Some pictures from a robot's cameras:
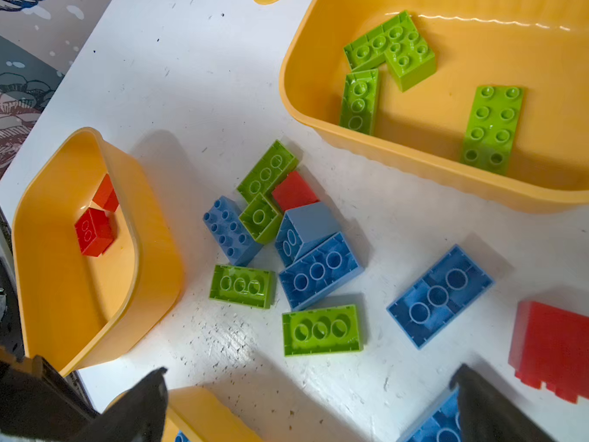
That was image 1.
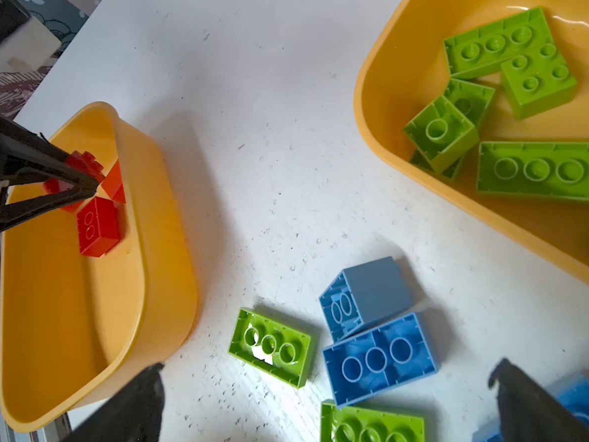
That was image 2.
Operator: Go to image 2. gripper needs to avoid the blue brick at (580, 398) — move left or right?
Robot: Left.
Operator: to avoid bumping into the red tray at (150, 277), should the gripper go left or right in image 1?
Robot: Right.
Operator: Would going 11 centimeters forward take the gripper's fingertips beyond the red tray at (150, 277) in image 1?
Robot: No.
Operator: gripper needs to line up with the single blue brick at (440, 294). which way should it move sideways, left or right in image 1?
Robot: Right.
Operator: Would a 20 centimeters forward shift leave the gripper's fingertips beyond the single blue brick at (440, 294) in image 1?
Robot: Yes.
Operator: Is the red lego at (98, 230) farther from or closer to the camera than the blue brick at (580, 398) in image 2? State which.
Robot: Farther.
